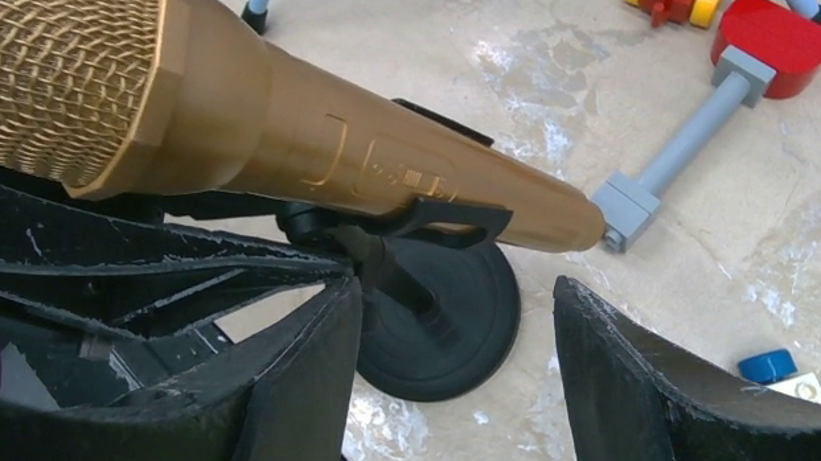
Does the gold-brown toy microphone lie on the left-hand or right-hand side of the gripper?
left
